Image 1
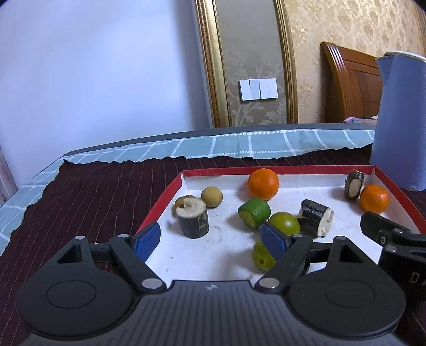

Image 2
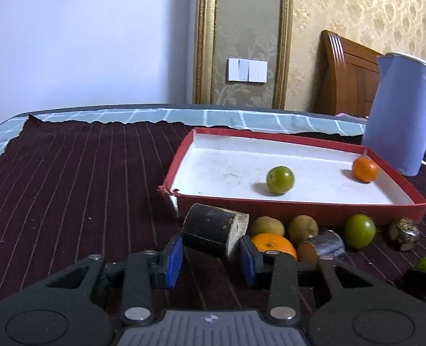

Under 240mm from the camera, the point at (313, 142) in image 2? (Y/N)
N.
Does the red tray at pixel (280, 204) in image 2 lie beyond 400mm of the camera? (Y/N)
N.
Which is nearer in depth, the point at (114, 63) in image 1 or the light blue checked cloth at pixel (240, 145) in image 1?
The light blue checked cloth at pixel (240, 145) in image 1.
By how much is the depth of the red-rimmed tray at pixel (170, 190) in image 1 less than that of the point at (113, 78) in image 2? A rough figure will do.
597mm.
